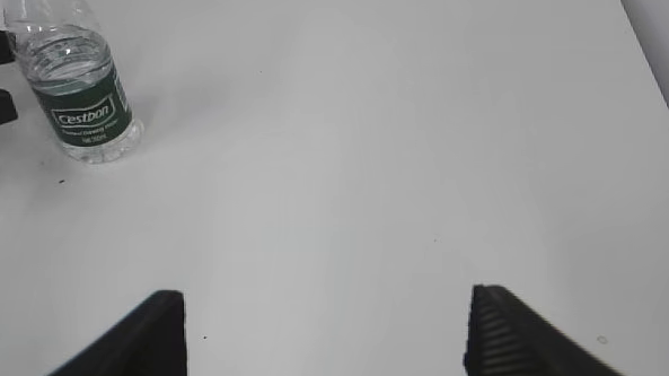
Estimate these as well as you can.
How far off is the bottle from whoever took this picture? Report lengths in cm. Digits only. 36.3
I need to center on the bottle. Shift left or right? left
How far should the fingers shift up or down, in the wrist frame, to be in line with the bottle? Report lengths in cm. 1.8 up
